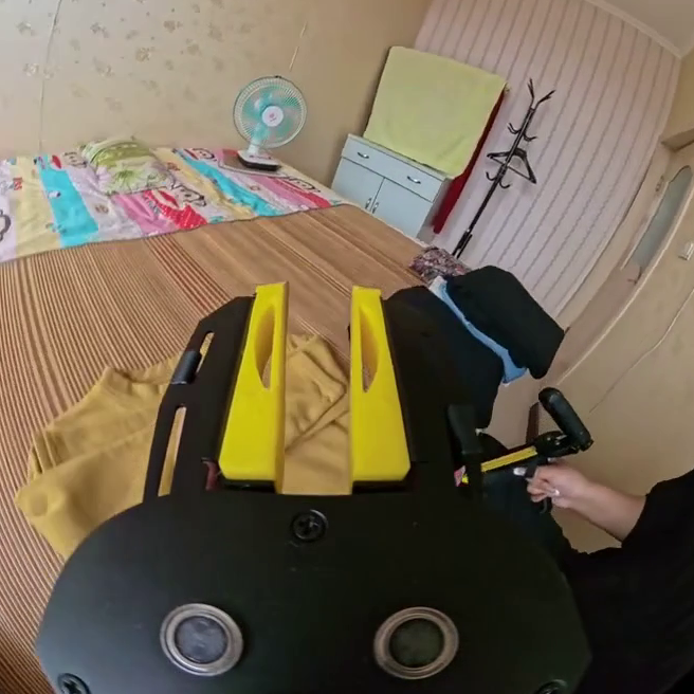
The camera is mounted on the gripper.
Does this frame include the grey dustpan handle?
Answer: no
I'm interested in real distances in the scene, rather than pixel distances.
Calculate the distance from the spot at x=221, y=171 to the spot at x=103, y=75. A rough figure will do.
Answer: 1.1 m
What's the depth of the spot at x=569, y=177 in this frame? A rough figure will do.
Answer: 2.5 m
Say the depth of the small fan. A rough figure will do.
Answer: 1.7 m
